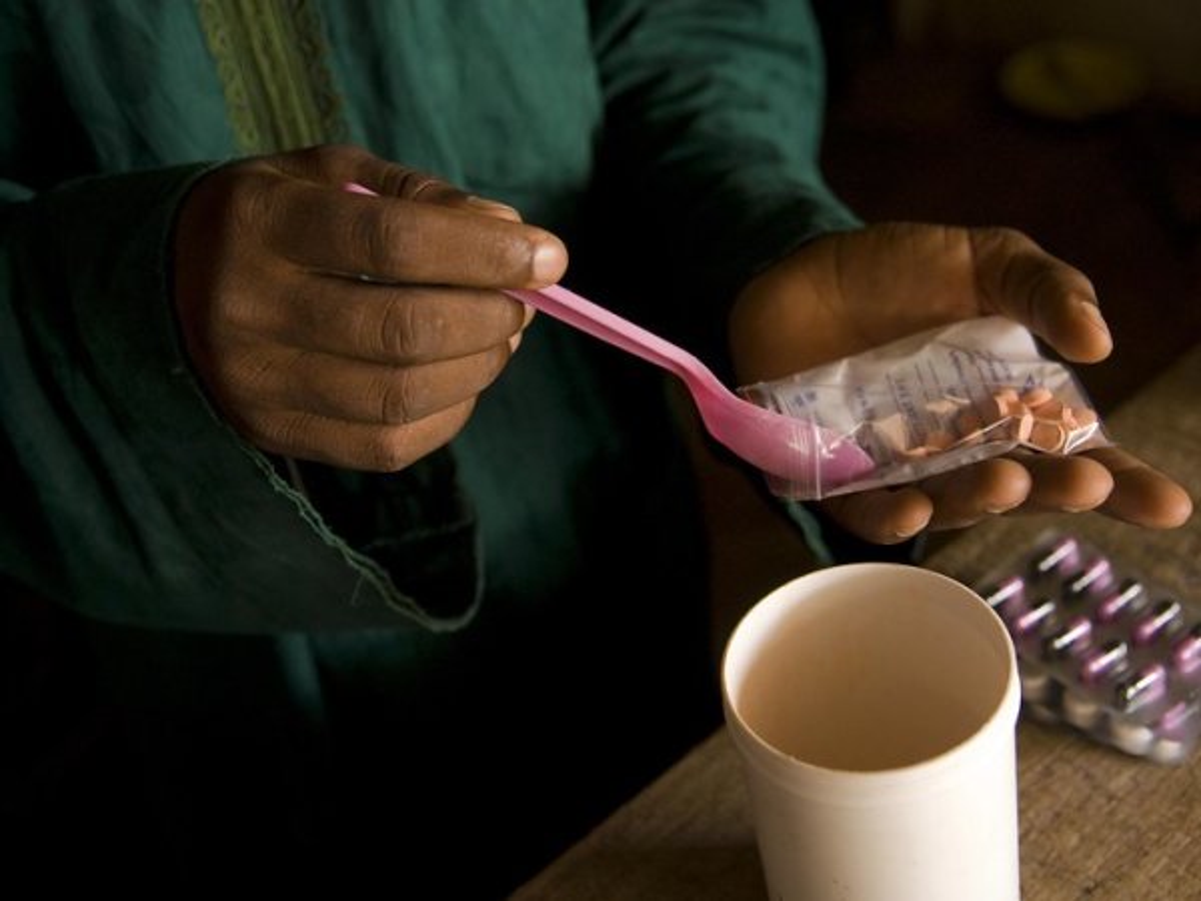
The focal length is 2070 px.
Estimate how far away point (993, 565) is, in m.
0.530
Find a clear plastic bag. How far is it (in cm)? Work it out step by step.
Position in the image: (935, 405)
Edge pixels: (747, 397), (1083, 389)
Size in the image = sqrt((1083 - 747)^2 + (397 - 389)^2) = 336 px
True size ≈ 8.5 cm
Depth = focal length * true size / size in the image = 2070 * 8.5 / 336 = 52.4 cm
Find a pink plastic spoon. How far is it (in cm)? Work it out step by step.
Position in the image: (715, 401)
Edge pixels: (347, 185), (847, 481)
Size in the image = sqrt((847 - 347)^2 + (481 - 185)^2) = 581 px
True size ≈ 14.5 cm
Depth = focal length * true size / size in the image = 2070 * 14.5 / 581 = 51.7 cm
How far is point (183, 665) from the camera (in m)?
0.615
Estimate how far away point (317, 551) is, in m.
0.512
